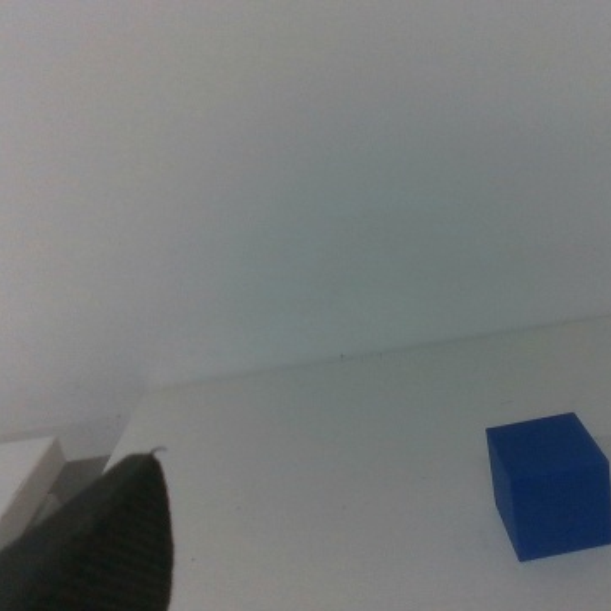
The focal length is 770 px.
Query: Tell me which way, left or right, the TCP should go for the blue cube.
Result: right
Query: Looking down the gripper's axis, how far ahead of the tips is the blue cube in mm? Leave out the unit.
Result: 225
